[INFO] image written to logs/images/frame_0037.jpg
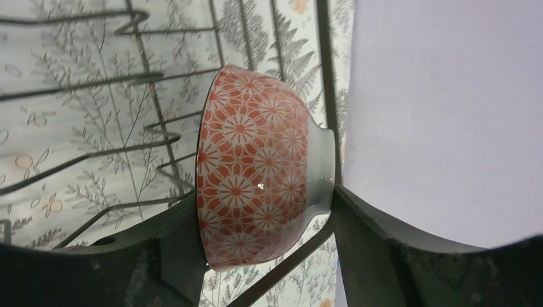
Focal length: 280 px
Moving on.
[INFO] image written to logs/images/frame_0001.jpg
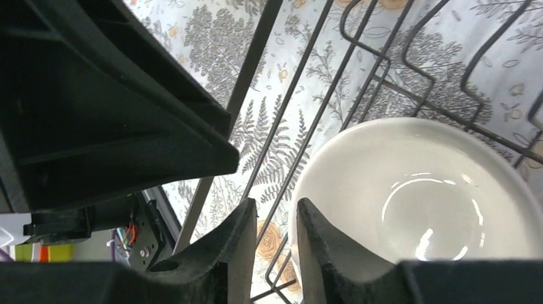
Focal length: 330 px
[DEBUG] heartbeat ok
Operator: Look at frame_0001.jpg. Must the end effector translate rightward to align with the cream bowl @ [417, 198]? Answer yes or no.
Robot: Yes
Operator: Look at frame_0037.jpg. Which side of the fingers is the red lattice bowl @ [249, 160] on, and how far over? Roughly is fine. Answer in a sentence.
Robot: I'd say 8 mm to the left.
